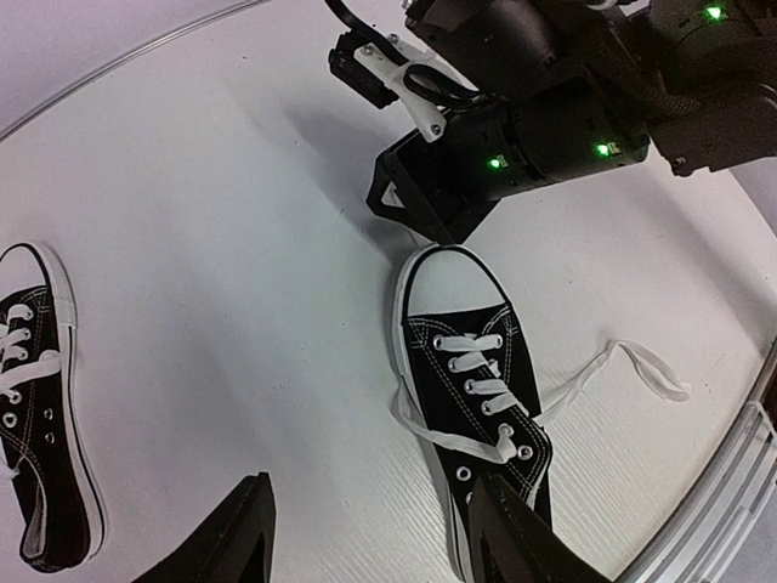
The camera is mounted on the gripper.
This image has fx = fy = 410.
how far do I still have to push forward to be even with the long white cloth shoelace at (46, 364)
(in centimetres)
About 9.3cm

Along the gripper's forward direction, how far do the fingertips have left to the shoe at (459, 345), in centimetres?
About 14.3cm

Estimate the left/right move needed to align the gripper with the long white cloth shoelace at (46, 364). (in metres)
Left 0.207m

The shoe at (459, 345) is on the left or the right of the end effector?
Right

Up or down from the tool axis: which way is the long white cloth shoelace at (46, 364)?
Down

